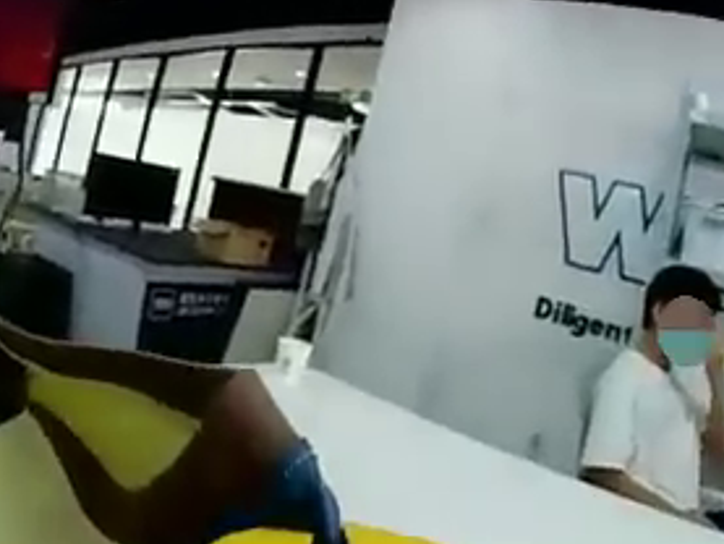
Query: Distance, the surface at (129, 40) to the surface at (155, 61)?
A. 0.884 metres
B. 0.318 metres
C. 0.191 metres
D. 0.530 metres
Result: D. 0.530 metres
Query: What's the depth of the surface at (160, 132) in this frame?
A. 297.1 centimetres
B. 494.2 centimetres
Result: B. 494.2 centimetres
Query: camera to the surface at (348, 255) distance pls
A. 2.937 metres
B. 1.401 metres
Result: A. 2.937 metres
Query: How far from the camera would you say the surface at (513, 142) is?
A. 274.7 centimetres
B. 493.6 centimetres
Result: A. 274.7 centimetres
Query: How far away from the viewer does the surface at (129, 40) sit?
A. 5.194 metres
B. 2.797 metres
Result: A. 5.194 metres
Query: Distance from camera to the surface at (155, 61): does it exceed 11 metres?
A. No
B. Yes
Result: A. No
